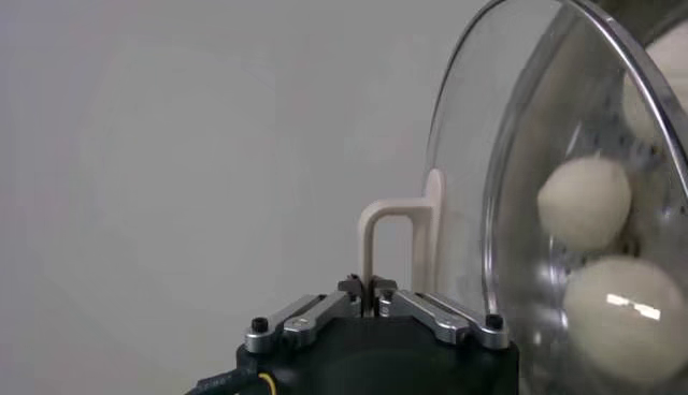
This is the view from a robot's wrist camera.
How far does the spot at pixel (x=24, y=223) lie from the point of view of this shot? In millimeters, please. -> I'd estimate 532 mm.
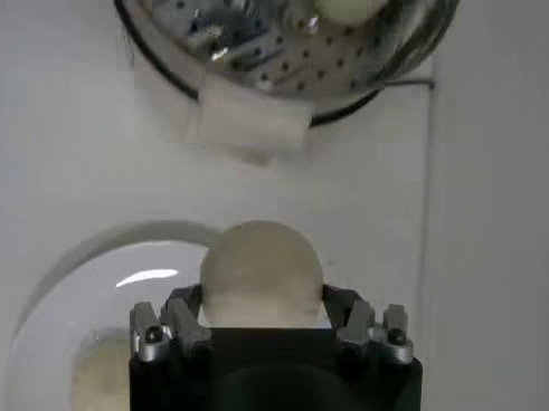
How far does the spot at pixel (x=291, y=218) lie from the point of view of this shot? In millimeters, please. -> I'd estimate 481 mm.
